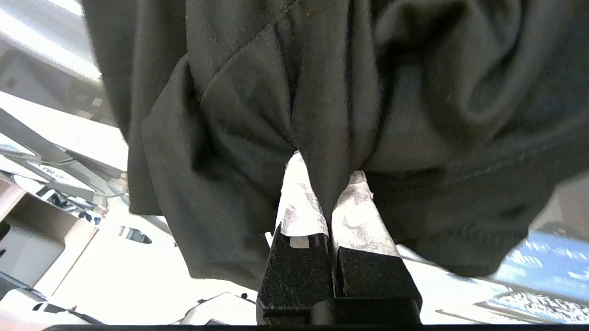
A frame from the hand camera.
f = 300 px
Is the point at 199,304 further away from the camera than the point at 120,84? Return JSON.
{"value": true}
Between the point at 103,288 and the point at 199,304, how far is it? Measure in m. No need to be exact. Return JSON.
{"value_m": 0.5}
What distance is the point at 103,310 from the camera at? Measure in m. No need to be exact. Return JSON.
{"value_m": 1.3}
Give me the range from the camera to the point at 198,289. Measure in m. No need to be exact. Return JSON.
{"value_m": 1.3}
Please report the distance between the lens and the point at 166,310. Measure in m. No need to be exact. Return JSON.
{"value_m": 1.3}
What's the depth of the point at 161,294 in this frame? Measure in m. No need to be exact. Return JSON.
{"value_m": 1.3}
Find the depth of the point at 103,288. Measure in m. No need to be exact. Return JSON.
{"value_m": 1.4}
